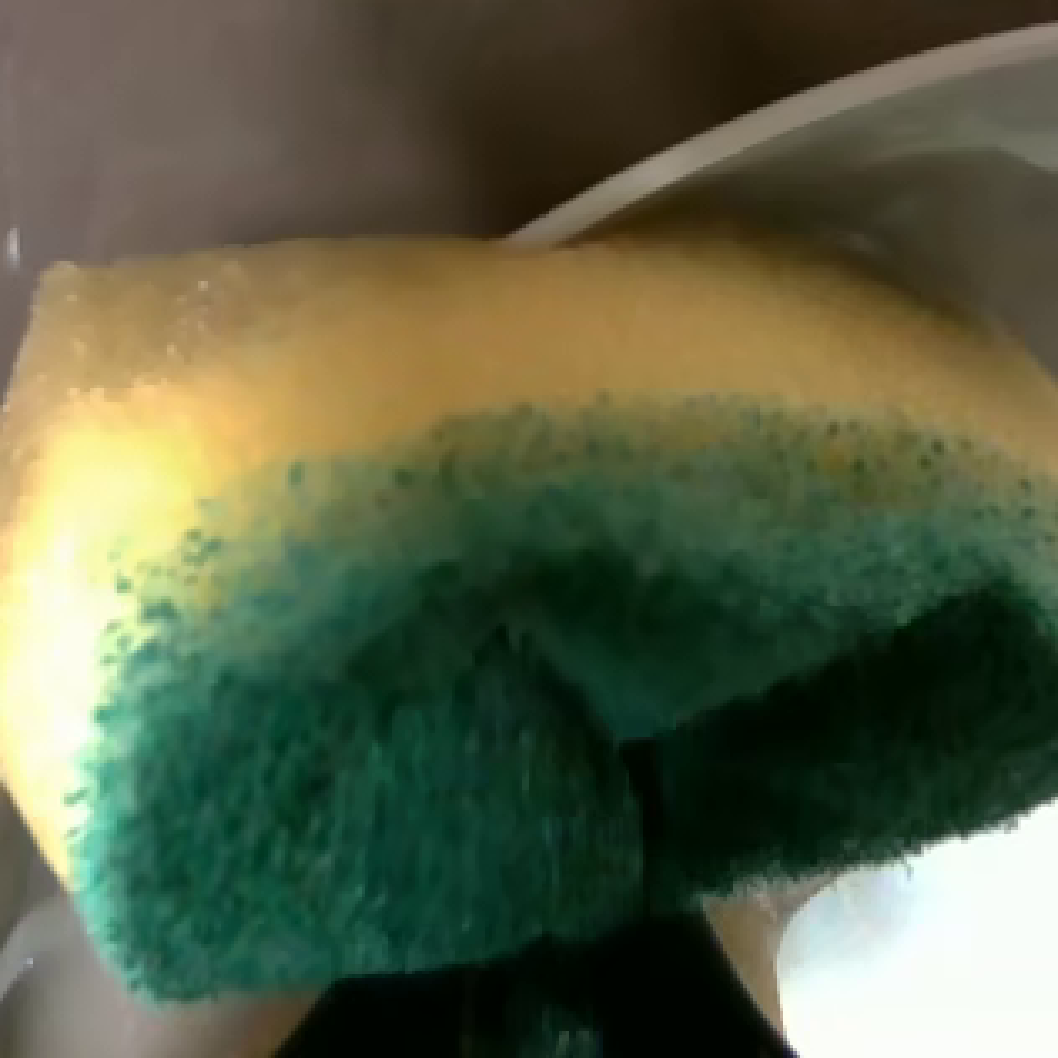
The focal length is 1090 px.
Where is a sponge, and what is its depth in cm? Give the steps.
Pixel: (577, 657)
Endpoints: (538, 249), (605, 925)
Span in the image = √((605 - 538)² + (925 - 249)²) = 679 px
True span ≈ 4.3 cm
Distance from the camera = focal length × true span / span in the image = 1090 × 4.3 / 679 = 6.9 cm
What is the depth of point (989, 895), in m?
0.122
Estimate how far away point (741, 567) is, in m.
0.061
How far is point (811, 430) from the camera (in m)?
0.060
